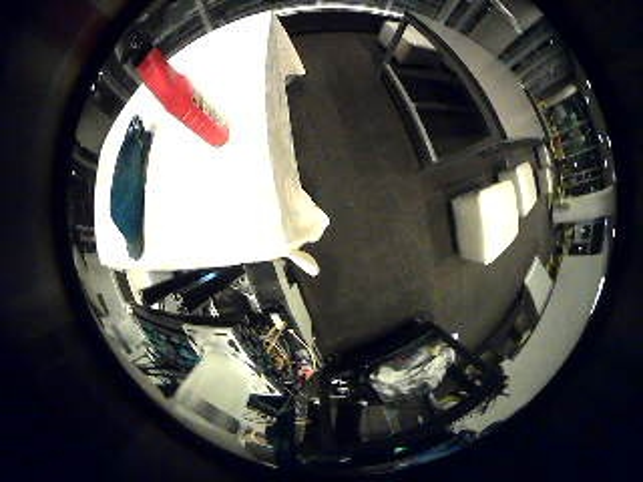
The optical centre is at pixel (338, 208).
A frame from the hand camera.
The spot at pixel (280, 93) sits 509 mm from the camera.
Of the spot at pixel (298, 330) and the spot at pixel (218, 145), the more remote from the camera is the spot at pixel (298, 330).
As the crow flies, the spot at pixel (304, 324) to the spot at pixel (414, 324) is 822 mm.
